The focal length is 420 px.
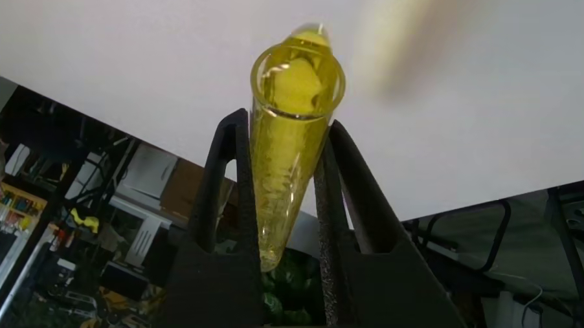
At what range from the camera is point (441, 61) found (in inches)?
8.02

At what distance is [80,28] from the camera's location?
0.28m

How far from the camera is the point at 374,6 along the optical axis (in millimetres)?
185

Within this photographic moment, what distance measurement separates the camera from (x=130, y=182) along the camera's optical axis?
8.715 feet

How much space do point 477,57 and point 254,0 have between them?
0.354 ft

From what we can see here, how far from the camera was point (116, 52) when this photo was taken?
298 millimetres

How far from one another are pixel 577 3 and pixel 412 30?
0.06m

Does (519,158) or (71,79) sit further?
(71,79)

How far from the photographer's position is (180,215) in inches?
95.81

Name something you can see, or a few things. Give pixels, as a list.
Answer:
- yellow tube [289, 136]

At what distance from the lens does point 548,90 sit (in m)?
0.20

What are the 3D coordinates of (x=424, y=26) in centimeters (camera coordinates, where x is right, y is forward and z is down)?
(5.8, 18.7, -6.1)

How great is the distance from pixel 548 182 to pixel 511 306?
3048 millimetres

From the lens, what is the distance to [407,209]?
0.39m

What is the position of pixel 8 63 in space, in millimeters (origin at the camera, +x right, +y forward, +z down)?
(-289, 390, -103)

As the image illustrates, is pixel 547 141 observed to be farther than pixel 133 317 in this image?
No

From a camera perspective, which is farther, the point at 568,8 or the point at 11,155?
the point at 11,155

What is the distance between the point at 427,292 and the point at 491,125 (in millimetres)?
186
